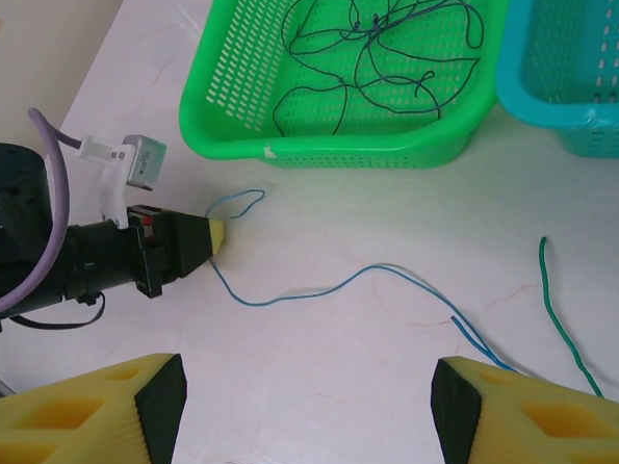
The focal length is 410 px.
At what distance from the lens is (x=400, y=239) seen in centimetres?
32.9

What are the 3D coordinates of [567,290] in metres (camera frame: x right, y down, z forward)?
(0.168, 0.038, 0.266)

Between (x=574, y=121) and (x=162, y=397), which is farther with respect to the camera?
(x=574, y=121)

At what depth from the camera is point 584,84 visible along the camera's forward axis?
0.298m

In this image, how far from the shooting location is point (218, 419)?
1.147 feet

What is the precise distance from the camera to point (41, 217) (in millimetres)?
263

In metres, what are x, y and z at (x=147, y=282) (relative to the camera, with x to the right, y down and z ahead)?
(-0.131, 0.041, 0.327)

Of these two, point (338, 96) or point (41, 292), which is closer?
point (41, 292)

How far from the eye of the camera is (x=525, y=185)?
0.980ft

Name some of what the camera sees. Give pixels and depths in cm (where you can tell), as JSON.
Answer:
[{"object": "table", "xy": [315, 395], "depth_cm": 31.9}, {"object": "green cable", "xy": [551, 312]}]

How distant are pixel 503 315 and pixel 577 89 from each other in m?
0.174

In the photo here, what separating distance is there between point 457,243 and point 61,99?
2.325ft

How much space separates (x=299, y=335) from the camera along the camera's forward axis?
343 millimetres

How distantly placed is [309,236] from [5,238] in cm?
22.4

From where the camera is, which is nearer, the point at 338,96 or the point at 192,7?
the point at 338,96

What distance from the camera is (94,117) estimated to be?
2.016 ft

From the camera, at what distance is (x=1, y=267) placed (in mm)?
270

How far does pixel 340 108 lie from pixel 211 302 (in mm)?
225
